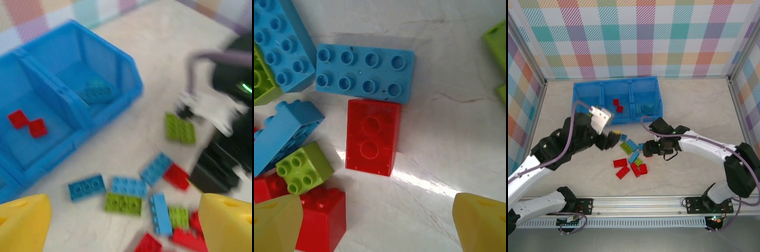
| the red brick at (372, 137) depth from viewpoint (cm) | 13.4 |
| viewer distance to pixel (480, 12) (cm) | 12.5 |
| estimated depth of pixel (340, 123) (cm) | 16.2 |
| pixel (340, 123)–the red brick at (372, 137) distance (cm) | 3.9 |
